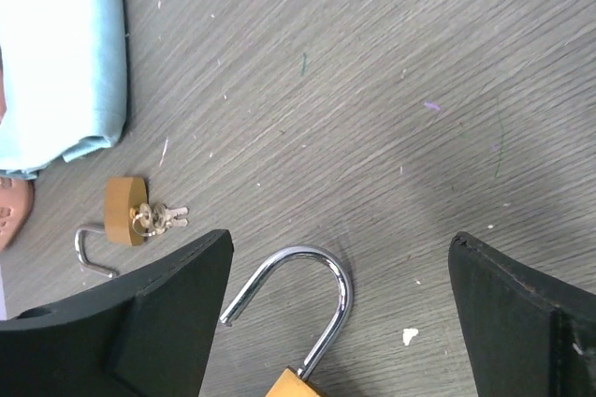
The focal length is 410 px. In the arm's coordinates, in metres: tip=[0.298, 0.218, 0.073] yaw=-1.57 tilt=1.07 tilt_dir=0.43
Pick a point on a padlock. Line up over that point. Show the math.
Padlock: at (296, 392)
Where the gripper would land: (413, 234)
Offset right in the picture ≈ -0.051 m
Offset up in the picture ≈ -0.080 m
Picture right, in the arm's axes = (cos(yaw), sin(yaw)) = (cos(-1.57), sin(-1.57)) = (0.001, -1.000)
Picture up, in the arm's axes = (-sin(yaw), cos(yaw)) = (1.000, 0.001)
Move = offset right · picture right + offset up · picture up = -0.051 · (0.001, -1.000) + (-0.080) · (1.000, 0.001) = (-0.080, 0.051) m
New position = tip + move = (0.298, 0.218) + (-0.080, 0.051) = (0.218, 0.269) m
Distance to move = √((-0.080)² + 0.051²) = 0.095 m
Lined up before the move (within 0.02 m)? 0.095 ≥ 0.02, so no
